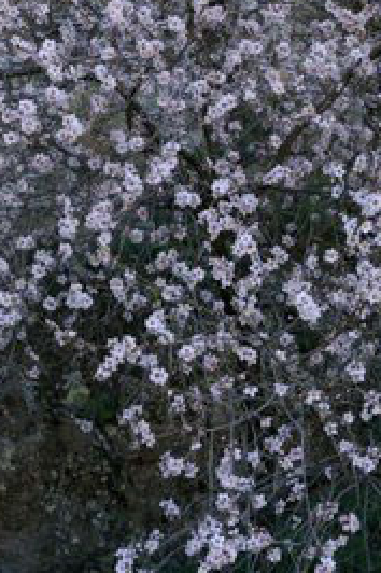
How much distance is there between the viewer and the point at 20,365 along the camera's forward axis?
8570mm

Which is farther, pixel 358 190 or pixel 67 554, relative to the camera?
pixel 67 554

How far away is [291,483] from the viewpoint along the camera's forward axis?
6480 millimetres

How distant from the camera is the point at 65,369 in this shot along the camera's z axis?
9040 mm

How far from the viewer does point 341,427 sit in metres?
7.05

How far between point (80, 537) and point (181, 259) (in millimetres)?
2408

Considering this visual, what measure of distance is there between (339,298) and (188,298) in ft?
3.24

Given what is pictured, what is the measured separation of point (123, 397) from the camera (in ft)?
27.7

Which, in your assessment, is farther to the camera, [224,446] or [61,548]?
[61,548]

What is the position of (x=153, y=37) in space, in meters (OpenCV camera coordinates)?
(-0.20, -1.32, 6.75)

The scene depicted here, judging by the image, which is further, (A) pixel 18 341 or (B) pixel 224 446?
(A) pixel 18 341

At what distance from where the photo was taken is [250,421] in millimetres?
7046

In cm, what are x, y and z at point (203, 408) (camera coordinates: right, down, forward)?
(7, 62, 677)

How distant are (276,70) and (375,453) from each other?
211 centimetres

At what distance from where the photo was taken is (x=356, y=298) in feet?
21.1

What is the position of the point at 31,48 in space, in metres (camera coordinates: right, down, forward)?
(-0.81, -1.21, 6.49)

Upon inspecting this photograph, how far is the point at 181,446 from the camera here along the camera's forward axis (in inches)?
336

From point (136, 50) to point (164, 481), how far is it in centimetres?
323

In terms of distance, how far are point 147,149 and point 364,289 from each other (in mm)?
1460

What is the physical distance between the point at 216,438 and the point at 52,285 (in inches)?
66.3

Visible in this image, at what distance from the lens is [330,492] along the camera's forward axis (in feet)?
21.7
